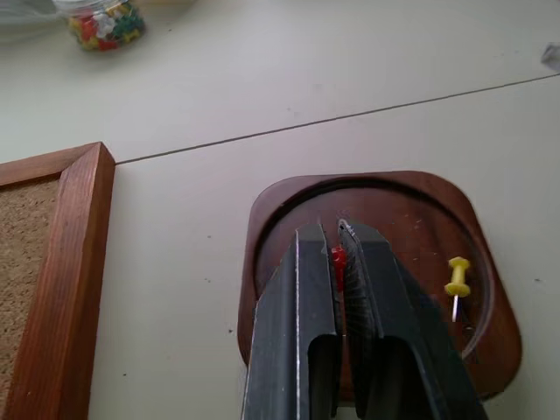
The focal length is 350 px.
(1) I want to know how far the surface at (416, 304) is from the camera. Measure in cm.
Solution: 6.3 cm
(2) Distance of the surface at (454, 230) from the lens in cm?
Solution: 13.9 cm
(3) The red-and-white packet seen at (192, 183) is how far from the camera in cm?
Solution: There isn't a red-and-white packet in this view.
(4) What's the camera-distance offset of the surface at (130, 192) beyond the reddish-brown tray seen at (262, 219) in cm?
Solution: 3.1 cm
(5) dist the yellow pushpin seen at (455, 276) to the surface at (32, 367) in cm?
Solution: 15.7 cm
